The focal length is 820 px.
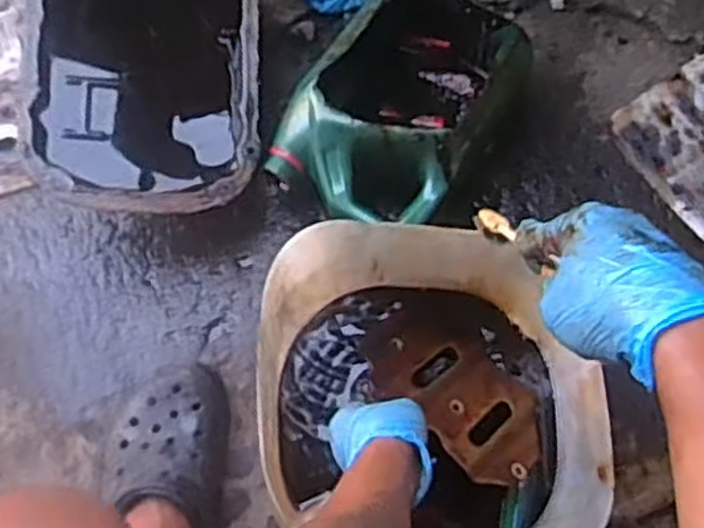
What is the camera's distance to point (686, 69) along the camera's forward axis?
0.96 metres

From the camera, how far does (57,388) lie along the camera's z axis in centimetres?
84.8

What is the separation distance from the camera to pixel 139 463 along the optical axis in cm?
75.8

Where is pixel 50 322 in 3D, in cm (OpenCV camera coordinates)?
(-29.1, 5.8, 87.1)

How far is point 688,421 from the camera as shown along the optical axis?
338mm

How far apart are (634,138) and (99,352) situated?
63.1 centimetres

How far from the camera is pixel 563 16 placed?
3.300 feet

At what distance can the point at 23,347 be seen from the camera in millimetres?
863

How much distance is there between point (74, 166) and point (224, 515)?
35.4cm

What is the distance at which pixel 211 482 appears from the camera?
0.78 m

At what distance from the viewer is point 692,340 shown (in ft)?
1.12

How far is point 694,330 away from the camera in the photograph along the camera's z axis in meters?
0.35

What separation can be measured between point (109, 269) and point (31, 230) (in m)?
0.09

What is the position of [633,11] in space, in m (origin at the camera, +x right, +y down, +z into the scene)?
(0.357, -0.320, 0.998)

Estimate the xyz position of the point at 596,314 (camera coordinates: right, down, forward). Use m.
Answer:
(0.117, 0.024, 0.377)
